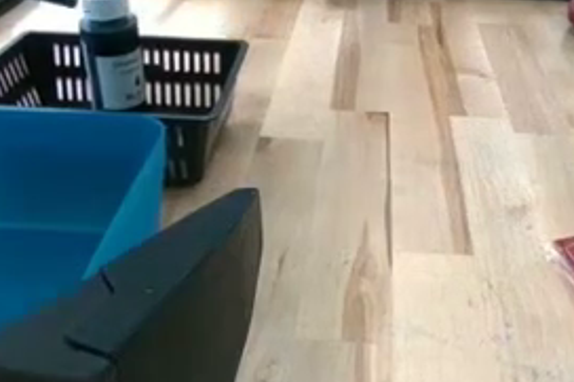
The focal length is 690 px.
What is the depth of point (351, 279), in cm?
33.9
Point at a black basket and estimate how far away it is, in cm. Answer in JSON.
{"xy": [34, 77], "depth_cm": 46.0}
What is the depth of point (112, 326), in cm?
6.2
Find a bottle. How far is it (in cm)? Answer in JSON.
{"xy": [110, 32], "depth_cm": 41.0}
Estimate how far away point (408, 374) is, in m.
0.288
